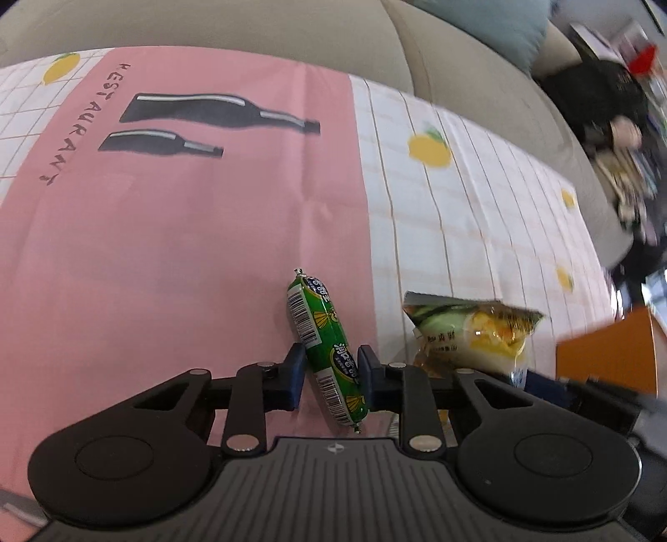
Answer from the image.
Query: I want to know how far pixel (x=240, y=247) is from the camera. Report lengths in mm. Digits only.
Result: 183
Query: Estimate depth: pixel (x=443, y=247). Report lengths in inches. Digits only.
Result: 9.6
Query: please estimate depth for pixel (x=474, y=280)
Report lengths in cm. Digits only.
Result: 24.3
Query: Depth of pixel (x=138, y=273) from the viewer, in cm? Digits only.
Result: 15.4
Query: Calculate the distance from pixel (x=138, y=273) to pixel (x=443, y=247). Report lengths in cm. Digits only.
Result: 22.4
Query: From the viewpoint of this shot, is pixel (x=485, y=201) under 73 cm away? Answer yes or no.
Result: Yes.
